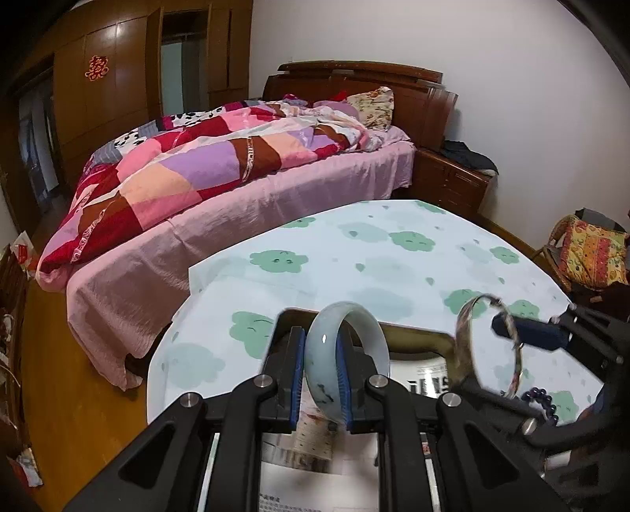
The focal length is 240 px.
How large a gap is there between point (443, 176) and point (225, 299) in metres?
1.53

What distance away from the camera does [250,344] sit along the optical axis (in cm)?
19.6

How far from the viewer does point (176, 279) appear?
24.86 inches

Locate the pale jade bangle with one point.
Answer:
(347, 355)

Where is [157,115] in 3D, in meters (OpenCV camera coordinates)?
(-1.781, -1.732, 1.823)

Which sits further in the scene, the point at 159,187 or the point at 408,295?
the point at 159,187

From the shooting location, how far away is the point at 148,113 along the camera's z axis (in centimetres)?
182.3

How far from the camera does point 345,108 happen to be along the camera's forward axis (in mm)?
1329

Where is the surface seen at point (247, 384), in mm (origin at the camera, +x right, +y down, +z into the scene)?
(-25, 39, 76)

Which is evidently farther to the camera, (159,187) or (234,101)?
(234,101)

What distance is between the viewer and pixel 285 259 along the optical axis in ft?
0.91

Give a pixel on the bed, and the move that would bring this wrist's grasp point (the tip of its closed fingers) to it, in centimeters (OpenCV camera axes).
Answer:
[236, 177], offset (-26.6, -34.3, 59.4)

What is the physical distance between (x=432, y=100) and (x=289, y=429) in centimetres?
182.7

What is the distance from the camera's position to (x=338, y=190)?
3.285ft

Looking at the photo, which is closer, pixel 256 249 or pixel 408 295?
pixel 408 295

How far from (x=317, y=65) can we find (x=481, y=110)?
1.49 metres

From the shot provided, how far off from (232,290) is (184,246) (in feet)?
1.58

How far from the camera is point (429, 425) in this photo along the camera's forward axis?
0.06 m

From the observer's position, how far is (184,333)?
0.20m
